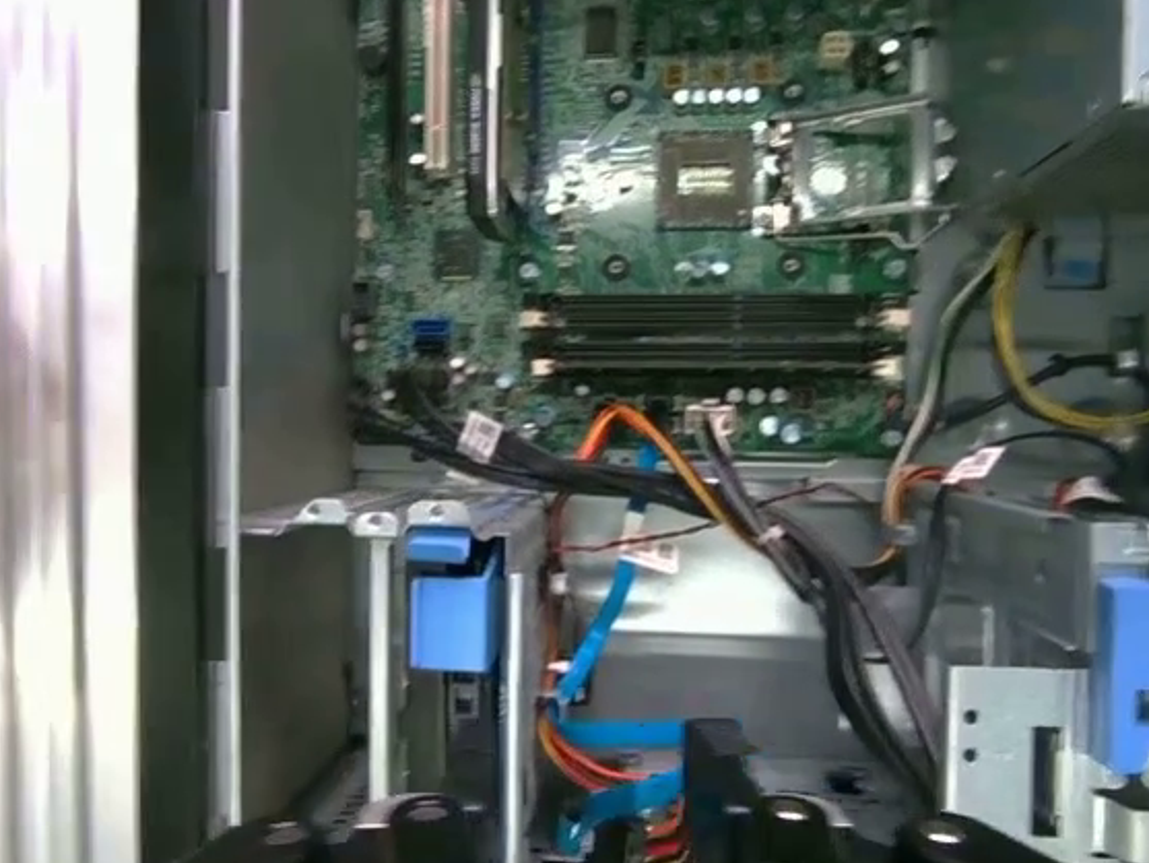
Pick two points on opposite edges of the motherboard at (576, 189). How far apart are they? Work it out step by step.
Real size ~ 24.4 cm
Edges: (360, 185), (931, 197)
Apparent size = sqrt((931 - 360)**2 + (197 - 185)**2) = 571 px
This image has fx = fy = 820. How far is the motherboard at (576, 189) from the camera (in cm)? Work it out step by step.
Depth = focal length * real size / apparent size = 820 * 24.4 / 571 = 35.0 cm
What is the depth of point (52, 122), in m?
0.416
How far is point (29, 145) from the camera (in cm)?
41.7
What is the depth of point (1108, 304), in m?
0.345
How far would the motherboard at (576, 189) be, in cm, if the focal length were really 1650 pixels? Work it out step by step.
Depth = focal length * real size / apparent size = 1650 * 24.4 / 571 = 70.5 cm
